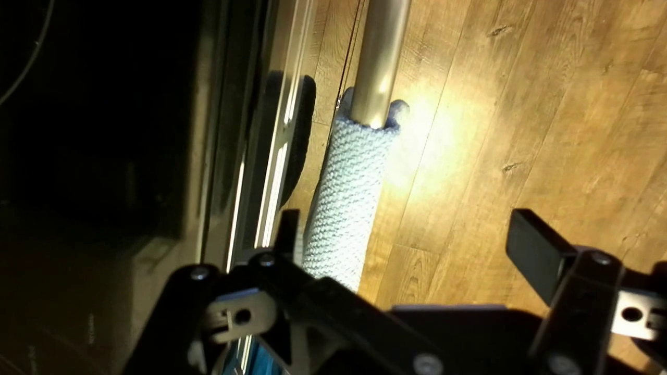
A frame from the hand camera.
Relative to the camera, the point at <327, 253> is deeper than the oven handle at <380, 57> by 4.2 centimeters.
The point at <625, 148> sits 103.2 centimeters from the camera.
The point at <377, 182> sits 24.5 centimeters from the camera.
